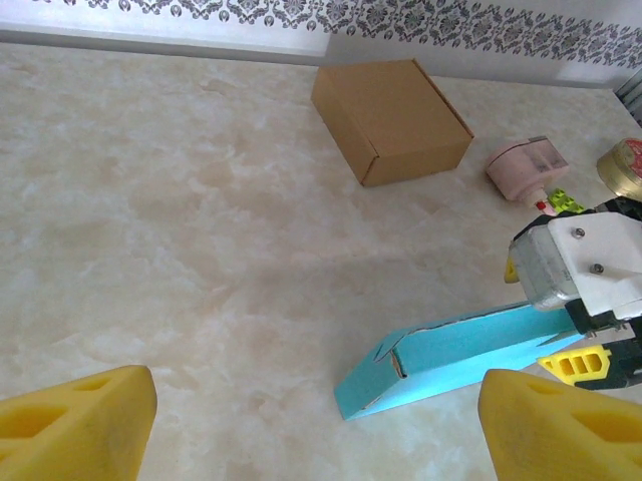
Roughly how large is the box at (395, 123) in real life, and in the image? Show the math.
Real size ≈ 16.6 cm
Endpoints: (361, 64), (425, 174)
Size in the image = √((425 − 361)² + (174 − 64)²) = 127 px
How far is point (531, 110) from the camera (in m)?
0.65
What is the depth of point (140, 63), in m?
0.49
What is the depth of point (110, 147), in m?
0.42
